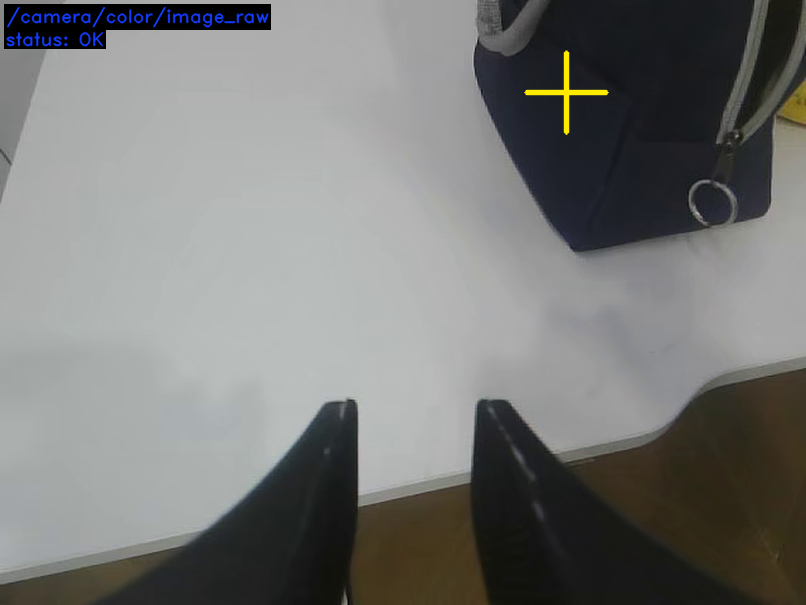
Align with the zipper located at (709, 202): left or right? Confirmed: right.
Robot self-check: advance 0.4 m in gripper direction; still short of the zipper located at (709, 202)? No
